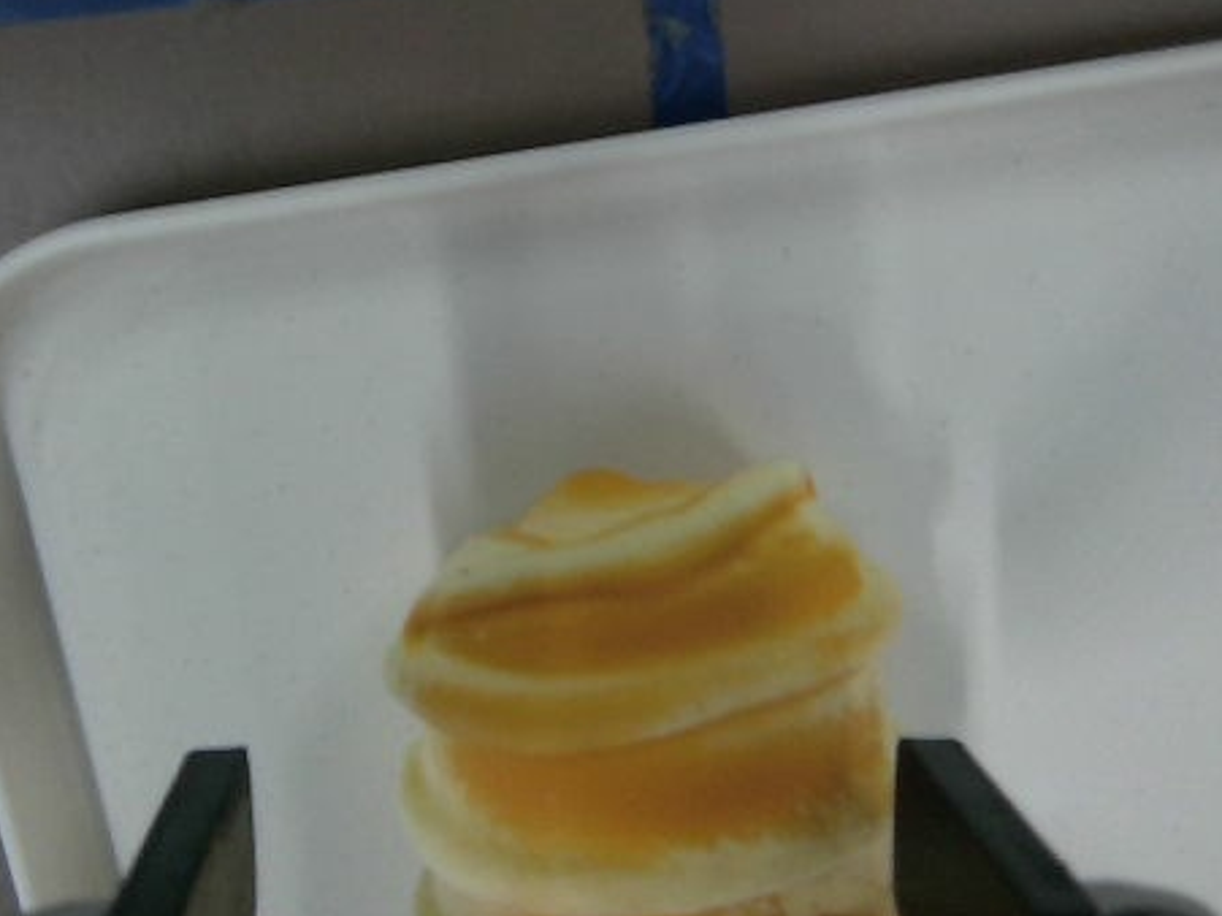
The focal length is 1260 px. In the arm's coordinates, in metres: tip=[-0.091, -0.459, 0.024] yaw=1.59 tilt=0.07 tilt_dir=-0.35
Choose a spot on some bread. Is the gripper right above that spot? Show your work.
Bread: pixel (646, 741)
Where the gripper would land: (567, 787)
Offset right in the picture: about 0.008 m
Offset up in the picture: about 0.013 m
Picture right, in the arm's axes = (cos(yaw), sin(yaw)) = (cos(1.59), sin(1.59)) = (-0.019, 1.000)
Picture up, in the arm's axes = (-sin(yaw), cos(yaw)) = (-1.000, -0.019)
Move = offset right * picture right + offset up * picture up = 0.008 * (-0.019, 1.000) + 0.013 * (-1.000, -0.019) = (-0.013, 0.008) m
New position = tip + move = (-0.091, -0.459) + (-0.013, 0.008) = (-0.104, -0.451) m
Distance to move = sqrt((-0.013)^2 + 0.008^2) = 0.015 m
Lined up (within 0.02 m)? 0.015 < 0.02, so yes
